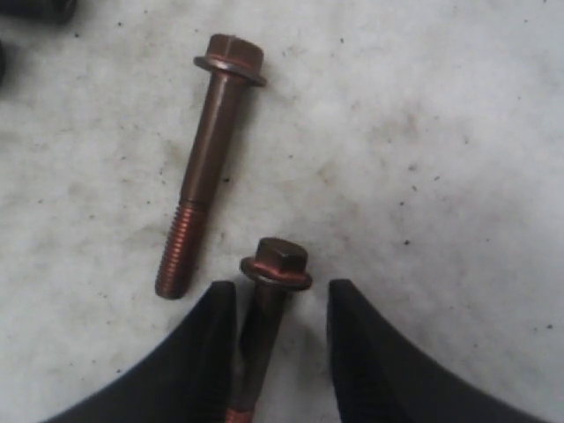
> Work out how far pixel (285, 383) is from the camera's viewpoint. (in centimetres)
Somewhere near 12.9 cm.
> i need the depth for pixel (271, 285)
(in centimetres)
Depth: 11.2 cm.
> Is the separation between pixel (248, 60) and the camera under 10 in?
yep
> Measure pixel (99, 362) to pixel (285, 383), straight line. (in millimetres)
Straight line: 55 mm.
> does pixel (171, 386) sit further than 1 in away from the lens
yep
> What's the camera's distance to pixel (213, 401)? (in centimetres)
Approximately 8.5 cm.
